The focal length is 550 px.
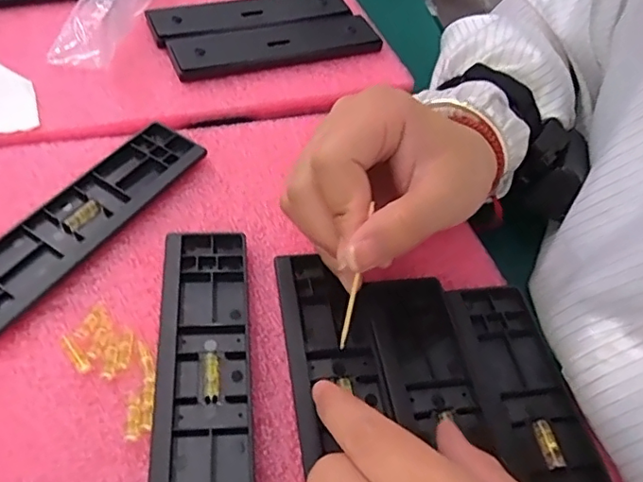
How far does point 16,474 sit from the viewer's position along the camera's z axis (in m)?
0.215

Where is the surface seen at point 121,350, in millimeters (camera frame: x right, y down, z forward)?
(-93, 51, 249)

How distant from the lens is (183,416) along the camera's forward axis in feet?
0.776

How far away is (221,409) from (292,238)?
4.13 inches

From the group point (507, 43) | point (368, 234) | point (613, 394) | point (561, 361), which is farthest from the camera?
point (507, 43)

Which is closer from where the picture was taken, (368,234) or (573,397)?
(368,234)

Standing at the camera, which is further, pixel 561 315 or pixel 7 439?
pixel 561 315

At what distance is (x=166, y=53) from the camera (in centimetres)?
39.1

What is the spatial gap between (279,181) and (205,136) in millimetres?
60

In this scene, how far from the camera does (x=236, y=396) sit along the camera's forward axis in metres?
0.247

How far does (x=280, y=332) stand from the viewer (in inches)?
10.65

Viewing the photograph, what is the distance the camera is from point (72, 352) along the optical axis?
0.808 ft

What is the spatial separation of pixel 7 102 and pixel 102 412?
0.226 m

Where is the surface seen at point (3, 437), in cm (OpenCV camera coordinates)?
(-13.3, 8.2, 22.3)

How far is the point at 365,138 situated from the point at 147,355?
138 millimetres

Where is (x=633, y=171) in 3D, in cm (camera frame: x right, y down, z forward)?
(14.7, -3.3, 27.1)

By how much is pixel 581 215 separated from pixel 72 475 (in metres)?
0.267

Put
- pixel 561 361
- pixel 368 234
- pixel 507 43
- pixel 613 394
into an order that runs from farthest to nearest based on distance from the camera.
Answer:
pixel 507 43 → pixel 561 361 → pixel 613 394 → pixel 368 234

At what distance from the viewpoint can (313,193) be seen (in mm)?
234

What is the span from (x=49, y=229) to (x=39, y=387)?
8.8 cm

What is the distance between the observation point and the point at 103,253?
0.283m

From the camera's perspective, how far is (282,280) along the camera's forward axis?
0.283 metres

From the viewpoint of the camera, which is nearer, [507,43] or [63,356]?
[63,356]
